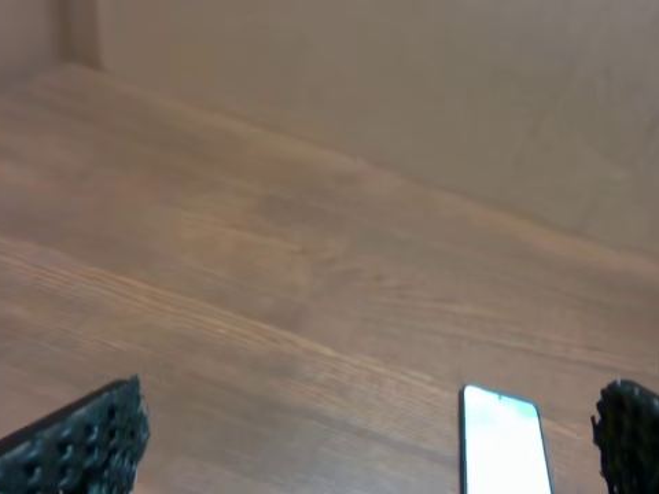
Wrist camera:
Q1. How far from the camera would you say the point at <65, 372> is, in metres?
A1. 0.348 metres

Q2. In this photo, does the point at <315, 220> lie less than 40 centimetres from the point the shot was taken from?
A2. no

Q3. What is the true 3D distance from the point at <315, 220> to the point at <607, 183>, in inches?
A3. 17.7 inches

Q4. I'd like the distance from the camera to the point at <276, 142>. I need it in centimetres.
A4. 69.1 centimetres

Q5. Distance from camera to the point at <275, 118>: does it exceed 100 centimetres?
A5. no

